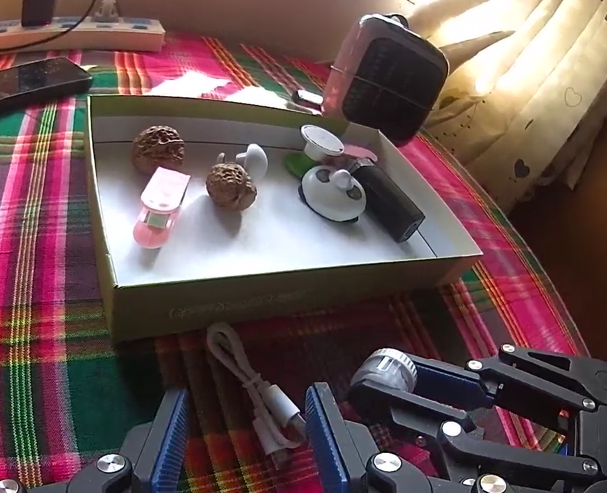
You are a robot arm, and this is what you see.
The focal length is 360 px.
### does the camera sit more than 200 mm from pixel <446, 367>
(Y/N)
N.

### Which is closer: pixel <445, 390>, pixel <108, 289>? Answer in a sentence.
It looks like pixel <108, 289> is nearer.

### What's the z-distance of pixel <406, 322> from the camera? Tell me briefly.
Approximately 211 mm.

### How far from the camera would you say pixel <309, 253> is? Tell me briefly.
Roughly 209 mm from the viewpoint.

